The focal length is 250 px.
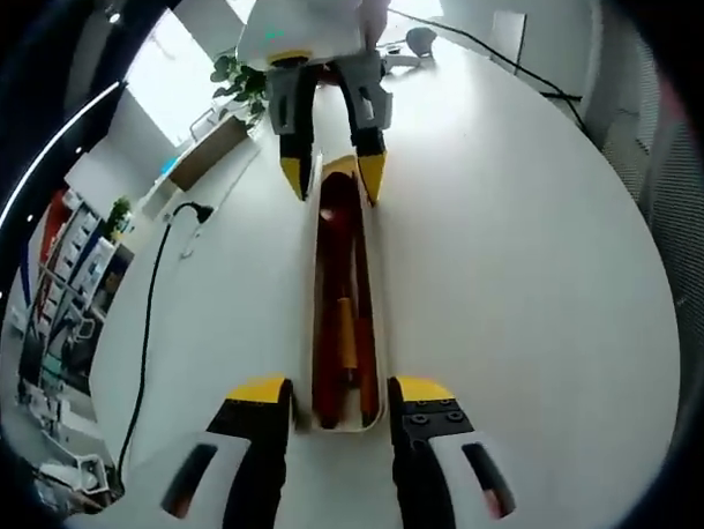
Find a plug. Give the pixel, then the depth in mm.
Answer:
(200,210), 376 mm

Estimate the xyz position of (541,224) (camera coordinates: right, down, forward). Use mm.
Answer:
(137, -29, 135)

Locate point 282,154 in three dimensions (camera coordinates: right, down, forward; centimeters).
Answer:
(-6.1, -9.7, 19.4)

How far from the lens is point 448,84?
0.330 m

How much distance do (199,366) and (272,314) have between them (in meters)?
0.107

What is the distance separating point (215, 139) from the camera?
62.1 cm

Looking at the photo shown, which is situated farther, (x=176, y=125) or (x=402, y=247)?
(x=176, y=125)

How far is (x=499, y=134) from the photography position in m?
0.204

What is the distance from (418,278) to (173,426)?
11.20 inches

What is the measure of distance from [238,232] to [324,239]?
6.74 inches

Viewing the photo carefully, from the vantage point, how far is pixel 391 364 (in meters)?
0.133

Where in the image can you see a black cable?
(145, 322)

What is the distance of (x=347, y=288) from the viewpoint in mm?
161

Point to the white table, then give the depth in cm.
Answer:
(531, 276), 12.2 cm

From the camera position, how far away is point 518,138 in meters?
0.190

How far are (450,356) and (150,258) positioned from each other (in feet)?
2.248

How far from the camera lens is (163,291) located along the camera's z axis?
32.5 centimetres

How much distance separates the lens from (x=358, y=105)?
15.3cm

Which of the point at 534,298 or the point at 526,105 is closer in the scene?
the point at 534,298

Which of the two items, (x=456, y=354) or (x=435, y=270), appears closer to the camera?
(x=456, y=354)
